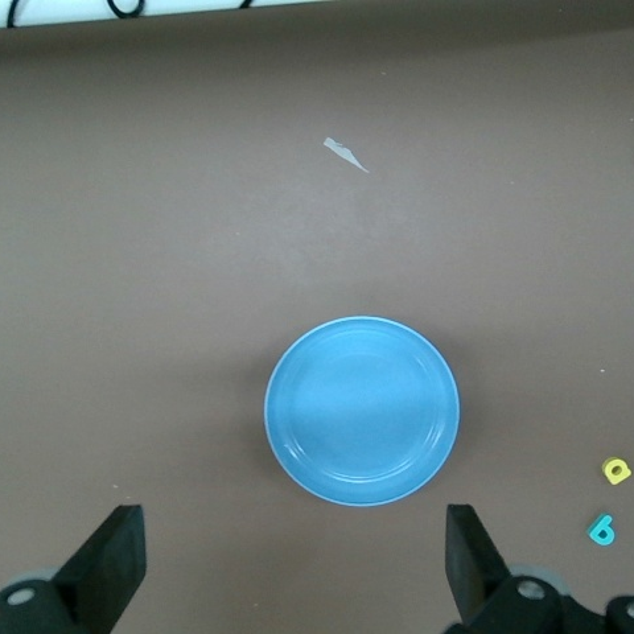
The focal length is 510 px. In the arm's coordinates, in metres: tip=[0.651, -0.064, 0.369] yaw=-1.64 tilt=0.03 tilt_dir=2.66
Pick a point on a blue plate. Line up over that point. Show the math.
Blue plate: pixel (361, 412)
Where the gripper would land: (323, 343)
Error right in the picture ≈ 0.037 m
Error up in the picture ≈ -0.075 m
Picture right, in the arm's axes = (cos(yaw), sin(yaw)) = (cos(-1.64), sin(-1.64)) = (-0.069, -0.998)
Picture up, in the arm's axes = (-sin(yaw), cos(yaw)) = (0.998, -0.069)
Move = error right * picture right + error up * picture up = 0.037 * (-0.069, -0.998) + (-0.075) * (0.998, -0.069) = (-0.077, -0.032) m
Goal = tip + move = (0.651, -0.064) + (-0.077, -0.032) = (0.574, -0.096) m
Distance to move = sqrt((-0.077)^2 + (-0.032)^2) = 0.083 m
Lined up already (within 0.02 m)? 0.083 >= 0.02, so no
